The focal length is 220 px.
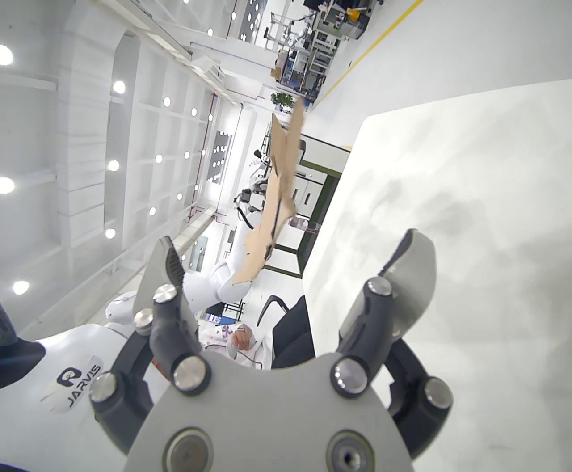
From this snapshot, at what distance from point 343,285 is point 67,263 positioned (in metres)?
5.427

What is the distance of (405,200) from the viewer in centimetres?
36.0

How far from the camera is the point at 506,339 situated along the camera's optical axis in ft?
0.549

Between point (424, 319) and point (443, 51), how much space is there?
1.897m

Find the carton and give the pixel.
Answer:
(277, 196)

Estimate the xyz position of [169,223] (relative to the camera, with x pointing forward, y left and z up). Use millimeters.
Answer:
(6532, 3487, 75)

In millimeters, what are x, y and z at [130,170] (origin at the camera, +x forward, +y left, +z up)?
(4776, 3498, 1257)

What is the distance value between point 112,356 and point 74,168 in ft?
16.188

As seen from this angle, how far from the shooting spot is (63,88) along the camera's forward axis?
9.916ft

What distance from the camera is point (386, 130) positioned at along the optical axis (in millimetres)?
490

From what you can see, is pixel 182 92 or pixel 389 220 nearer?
pixel 389 220

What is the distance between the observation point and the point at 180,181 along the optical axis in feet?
21.710

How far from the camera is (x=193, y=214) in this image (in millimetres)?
7162

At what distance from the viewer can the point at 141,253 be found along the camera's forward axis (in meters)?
5.633

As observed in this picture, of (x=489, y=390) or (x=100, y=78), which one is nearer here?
(x=489, y=390)

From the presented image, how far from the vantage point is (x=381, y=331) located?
66 millimetres

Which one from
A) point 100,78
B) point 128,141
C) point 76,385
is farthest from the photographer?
point 128,141

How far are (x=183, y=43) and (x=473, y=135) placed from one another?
6.205 meters
